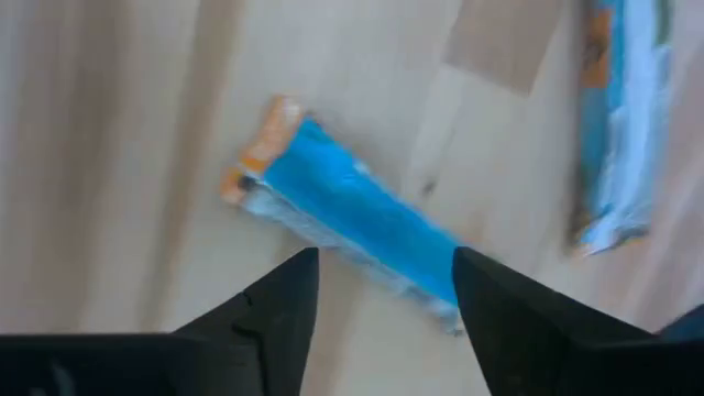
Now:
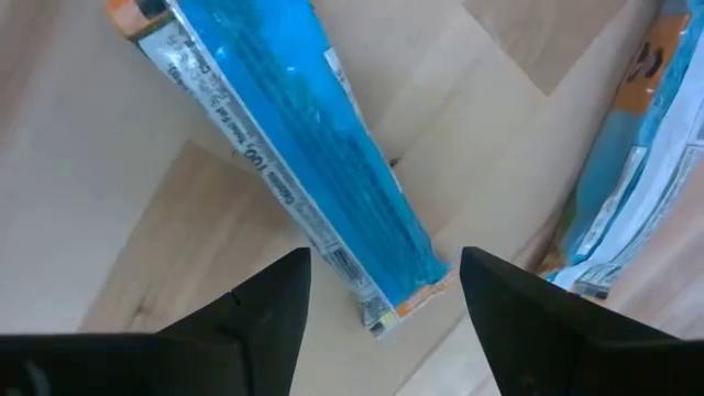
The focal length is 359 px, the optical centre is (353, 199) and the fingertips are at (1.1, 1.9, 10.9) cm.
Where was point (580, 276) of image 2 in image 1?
[613, 222]
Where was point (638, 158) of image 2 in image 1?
[616, 119]
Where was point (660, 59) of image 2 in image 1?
[602, 47]
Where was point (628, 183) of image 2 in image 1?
[617, 138]
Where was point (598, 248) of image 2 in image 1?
[619, 194]
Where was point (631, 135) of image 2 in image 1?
[604, 103]
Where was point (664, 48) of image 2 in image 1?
[601, 36]
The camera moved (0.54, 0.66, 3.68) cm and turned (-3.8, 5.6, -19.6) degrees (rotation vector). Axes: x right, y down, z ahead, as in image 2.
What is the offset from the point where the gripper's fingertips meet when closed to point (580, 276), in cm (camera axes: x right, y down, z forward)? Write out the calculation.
Match in image 1: (613, 222)
Lens distortion: small
Corrected for the turn = (613, 222) rotated by (3.8, -5.6, 19.6) degrees = (545, 272)
Shift in x = 545 - 580 = -35 px
Pixels from centre = 545 - 353 = 192 px
Depth = (focal length * move right - pixels from centre * move ahead) / shift = (359 * 0.54 - 192 * 3.68) / (-35) = (193.86 - 706.56) / (-35) = -512.7 / (-35) = 14.6 cm
Right of the camera = (x - centre x) * depth / focal length = (580 - 353) * 14.6 / 359 = 9.2 cm
Down from the camera = (y - centre y) * depth / focal length = (276 - 199) * 14.6 / 359 = 3.1 cm
From the fingertips = (right, down, depth) - fingertips = (9.2, 3.1, 14.6) - (1.1, 1.9, 10.9) = (8.1, 1.2, 3.7) cm
Is that point where the fingertips would close? no
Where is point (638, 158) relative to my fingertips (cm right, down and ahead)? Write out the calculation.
Match in image 1: (616, 119)
Lens distortion: small
Corrected for the turn = (616, 119) rotated by (3.8, -5.6, 19.6) degrees = (582, 183)
Shift in x = 582 - 638 = -56 px
Pixels from centre = 582 - 353 = 229 px
Depth = (focal length * move right - pixels from centre * move ahead) / shift = (359 * 0.54 - 229 * 3.68) / (-56) = (193.86 - 842.72) / (-56) = -648.86 / (-56) = 11.6 cm
Right of the camera = (x - centre x) * depth / focal length = (638 - 353) * 11.6 / 359 = 9.2 cm
Down from the camera = (y - centre y) * depth / focal length = (158 - 199) * 11.6 / 359 = -1.3 cm
From the fingertips = (right, down, depth) - fingertips = (9.2, -1.3, 11.6) - (1.1, 1.9, 10.9) = (8.1, -3.2, 0.7) cm
Is that point where the fingertips would close? no
